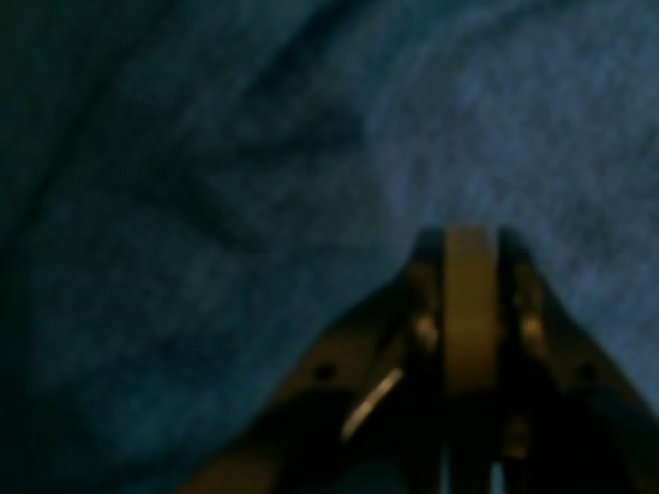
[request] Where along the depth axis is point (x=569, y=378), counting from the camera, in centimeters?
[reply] 7.9 cm.
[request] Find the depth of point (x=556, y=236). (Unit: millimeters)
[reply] 140 mm.
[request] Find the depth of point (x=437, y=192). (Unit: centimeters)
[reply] 14.0 cm.
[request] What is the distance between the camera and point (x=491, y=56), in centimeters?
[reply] 13.8 cm.
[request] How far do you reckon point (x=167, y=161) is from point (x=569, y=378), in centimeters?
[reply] 8.9 cm.
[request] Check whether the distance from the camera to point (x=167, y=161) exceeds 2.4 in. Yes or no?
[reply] Yes.
